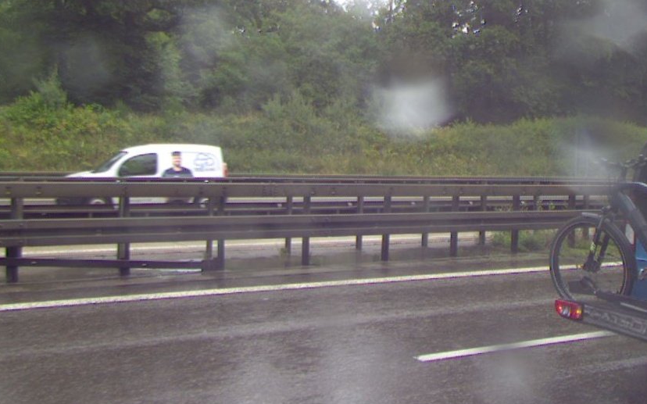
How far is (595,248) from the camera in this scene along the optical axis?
511cm

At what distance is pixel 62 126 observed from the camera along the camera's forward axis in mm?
35206

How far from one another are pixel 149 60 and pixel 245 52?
1215cm

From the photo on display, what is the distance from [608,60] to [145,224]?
182 ft

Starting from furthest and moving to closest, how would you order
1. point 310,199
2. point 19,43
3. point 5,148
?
point 19,43, point 5,148, point 310,199

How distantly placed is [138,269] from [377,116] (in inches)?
1374

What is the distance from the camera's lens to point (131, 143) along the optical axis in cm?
3633

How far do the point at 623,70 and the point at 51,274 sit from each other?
56586mm

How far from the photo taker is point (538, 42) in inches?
2186

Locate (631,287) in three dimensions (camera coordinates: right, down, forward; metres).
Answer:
(1.96, 0.52, 4.78)

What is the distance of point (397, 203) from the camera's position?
13.8 metres

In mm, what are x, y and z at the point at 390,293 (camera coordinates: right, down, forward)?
(1017, 1320, 11617)

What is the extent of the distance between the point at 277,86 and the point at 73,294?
1742 inches

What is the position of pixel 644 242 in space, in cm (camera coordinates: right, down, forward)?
(207, 25, 484)

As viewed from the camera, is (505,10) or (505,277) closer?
(505,277)

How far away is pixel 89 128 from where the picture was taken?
118ft

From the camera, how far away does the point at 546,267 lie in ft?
17.8

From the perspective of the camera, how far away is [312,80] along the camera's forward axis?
169 ft

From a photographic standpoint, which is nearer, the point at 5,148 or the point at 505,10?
the point at 5,148

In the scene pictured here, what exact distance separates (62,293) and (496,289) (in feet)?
16.5

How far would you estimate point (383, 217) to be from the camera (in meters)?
11.5

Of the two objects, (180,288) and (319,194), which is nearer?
(180,288)

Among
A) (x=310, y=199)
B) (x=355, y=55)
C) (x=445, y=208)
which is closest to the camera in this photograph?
(x=445, y=208)
